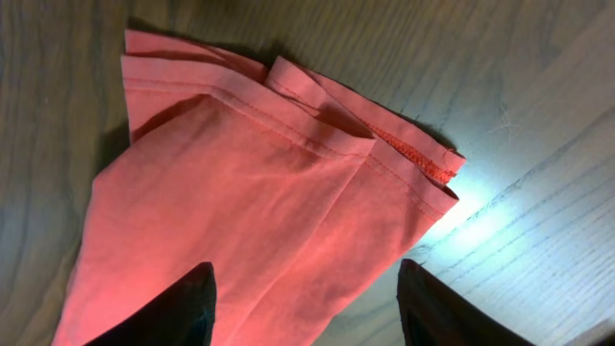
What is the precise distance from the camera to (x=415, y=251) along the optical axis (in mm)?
225

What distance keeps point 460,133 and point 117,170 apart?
216 millimetres

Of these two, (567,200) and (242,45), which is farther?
(567,200)

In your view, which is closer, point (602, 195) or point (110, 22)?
point (110, 22)

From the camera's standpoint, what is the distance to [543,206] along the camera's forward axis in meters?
0.204

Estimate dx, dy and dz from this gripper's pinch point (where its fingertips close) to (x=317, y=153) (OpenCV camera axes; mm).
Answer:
(8, -46, 97)

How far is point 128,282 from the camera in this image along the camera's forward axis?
0.242m

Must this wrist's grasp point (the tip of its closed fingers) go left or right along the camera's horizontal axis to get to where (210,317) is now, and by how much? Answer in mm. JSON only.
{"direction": "left", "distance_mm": 27}

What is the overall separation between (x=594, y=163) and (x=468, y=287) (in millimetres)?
117

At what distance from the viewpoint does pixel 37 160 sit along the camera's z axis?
0.711ft

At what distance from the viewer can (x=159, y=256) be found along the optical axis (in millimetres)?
231

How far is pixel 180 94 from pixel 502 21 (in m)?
0.183

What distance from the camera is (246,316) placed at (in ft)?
0.863

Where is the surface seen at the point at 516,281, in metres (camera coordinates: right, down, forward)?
(0.158, 0.082, 0.231)

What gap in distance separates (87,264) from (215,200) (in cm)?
12.1

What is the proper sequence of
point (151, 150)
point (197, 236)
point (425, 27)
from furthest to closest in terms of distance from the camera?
point (197, 236)
point (151, 150)
point (425, 27)

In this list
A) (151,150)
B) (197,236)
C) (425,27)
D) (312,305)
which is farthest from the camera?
(312,305)

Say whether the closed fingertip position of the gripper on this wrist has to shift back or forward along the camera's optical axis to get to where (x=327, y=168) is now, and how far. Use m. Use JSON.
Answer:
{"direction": "forward", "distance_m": 0.102}

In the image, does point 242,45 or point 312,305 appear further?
point 312,305

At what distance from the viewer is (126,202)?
206 mm

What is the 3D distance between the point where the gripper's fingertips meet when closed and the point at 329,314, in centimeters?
17.7

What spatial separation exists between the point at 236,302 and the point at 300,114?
0.538 ft

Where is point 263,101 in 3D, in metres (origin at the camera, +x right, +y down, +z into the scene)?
(-0.023, -0.039, 0.175)

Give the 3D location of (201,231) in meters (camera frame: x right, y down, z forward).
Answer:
(-0.074, 0.043, 0.223)

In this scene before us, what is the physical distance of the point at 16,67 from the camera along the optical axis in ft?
0.627

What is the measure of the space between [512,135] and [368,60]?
0.325 ft

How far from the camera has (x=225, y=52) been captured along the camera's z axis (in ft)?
0.580
